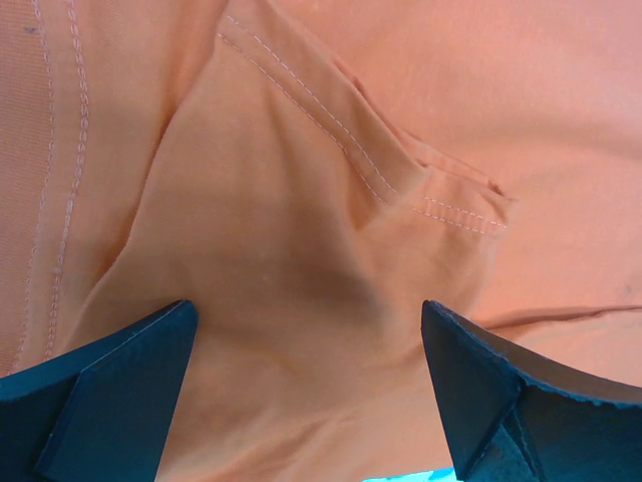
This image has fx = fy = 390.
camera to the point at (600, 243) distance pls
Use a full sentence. The estimated depth of the point at (600, 243) from the camera is 21.0 centimeters.
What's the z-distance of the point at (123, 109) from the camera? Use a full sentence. From the lens, the point at (123, 109) is about 11.9 centimeters away.
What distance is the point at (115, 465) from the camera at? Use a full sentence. From the lens, the point at (115, 465) is about 9.2 centimeters away.
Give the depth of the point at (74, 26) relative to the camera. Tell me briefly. The depth of the point at (74, 26) is 10.9 centimeters.
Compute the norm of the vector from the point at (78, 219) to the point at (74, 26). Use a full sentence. The vector from the point at (78, 219) to the point at (74, 26) has a length of 5.6 centimeters.
